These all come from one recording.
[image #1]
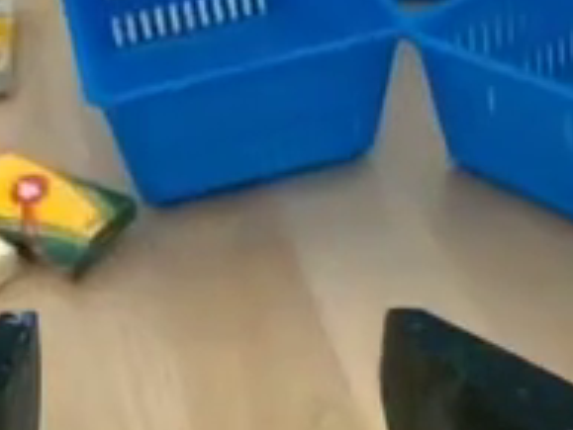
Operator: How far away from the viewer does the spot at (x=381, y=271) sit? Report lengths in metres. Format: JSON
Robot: {"answer_m": 0.326}
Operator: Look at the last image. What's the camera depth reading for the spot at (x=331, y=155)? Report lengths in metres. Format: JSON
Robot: {"answer_m": 0.363}
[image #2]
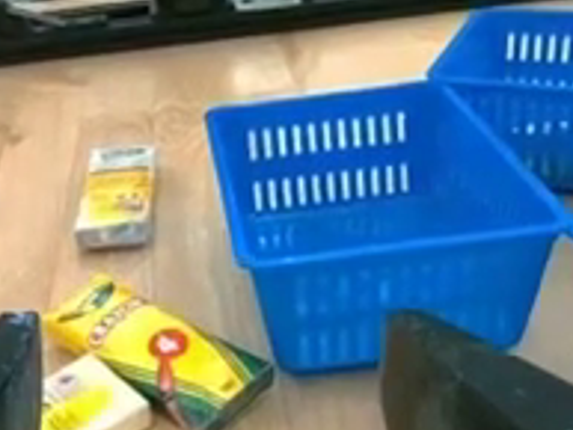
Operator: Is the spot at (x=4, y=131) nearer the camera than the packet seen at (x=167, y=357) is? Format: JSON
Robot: {"answer": false}
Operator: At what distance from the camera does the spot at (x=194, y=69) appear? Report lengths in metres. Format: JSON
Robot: {"answer_m": 0.692}
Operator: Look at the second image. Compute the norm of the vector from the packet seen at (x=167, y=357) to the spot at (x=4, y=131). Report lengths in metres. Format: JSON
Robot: {"answer_m": 0.313}
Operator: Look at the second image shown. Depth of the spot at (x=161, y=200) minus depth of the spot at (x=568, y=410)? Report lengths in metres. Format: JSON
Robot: {"answer_m": 0.418}
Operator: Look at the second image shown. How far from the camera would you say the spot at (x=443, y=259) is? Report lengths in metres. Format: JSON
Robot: {"answer_m": 0.336}
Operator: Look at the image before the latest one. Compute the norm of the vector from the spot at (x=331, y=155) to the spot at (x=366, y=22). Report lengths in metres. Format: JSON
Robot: {"answer_m": 0.051}
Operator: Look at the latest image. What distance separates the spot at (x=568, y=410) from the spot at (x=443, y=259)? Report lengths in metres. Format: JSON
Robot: {"answer_m": 0.254}
